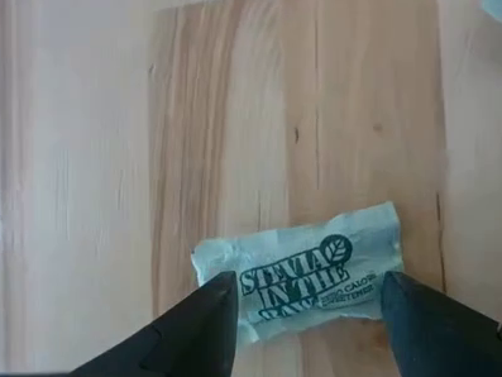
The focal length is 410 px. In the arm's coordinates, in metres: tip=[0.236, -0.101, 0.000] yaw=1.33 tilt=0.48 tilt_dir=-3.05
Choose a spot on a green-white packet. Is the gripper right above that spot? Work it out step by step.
Green-white packet: at (310, 270)
Where the gripper would land: (313, 290)
Offset right in the picture ≈ -0.001 m
Offset up in the picture ≈ 0.005 m
Picture right, in the arm's axes = (cos(yaw), sin(yaw)) = (cos(1.33), sin(1.33)) = (0.238, 0.971)
Picture up, in the arm's axes = (-sin(yaw), cos(yaw)) = (-0.971, 0.238)
Move = offset right × picture right + offset up × picture up = -0.001 × (0.238, 0.971) + 0.005 × (-0.971, 0.238) = (-0.005, 0.000) m
New position = tip + move = (0.236, -0.101) + (-0.005, 0.000) = (0.231, -0.101) m
Length of the move = √((-0.005)² + 0.000²) = 0.005 m
Lined up (within 0.02 m)? 0.005 < 0.02, so yes
